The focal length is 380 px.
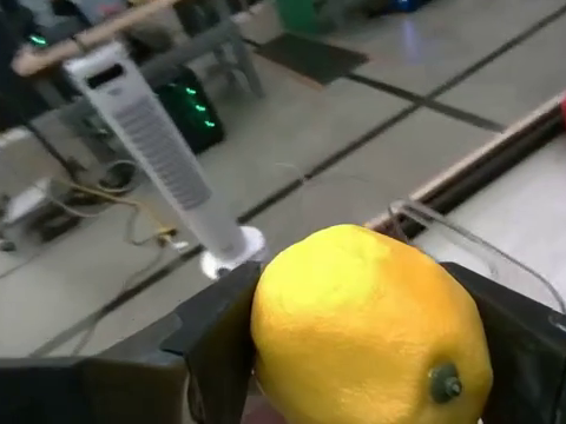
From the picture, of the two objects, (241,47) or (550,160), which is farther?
(241,47)

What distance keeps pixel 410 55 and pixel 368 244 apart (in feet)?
9.304

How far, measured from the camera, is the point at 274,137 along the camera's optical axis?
2.433 metres

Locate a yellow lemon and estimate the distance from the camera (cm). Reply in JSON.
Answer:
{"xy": [366, 324], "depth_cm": 6.9}

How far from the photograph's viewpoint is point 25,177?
10.269 feet

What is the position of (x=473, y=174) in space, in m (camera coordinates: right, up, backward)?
(0.177, 0.035, -0.340)

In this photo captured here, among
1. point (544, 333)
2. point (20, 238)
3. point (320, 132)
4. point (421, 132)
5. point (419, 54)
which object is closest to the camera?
point (544, 333)

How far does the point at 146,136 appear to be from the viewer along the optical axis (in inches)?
52.94

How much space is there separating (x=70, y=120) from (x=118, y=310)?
1.547 metres

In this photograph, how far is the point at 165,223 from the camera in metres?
2.241

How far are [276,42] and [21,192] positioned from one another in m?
2.561

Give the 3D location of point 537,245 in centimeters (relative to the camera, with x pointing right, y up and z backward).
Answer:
(19.7, -2.6, -27.8)

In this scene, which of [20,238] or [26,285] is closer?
[26,285]

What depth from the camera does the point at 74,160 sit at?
3037 mm

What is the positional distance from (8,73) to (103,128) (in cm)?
66.0

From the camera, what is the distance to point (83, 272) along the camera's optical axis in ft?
7.372

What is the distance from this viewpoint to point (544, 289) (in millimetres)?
253

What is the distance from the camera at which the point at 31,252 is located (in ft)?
8.728
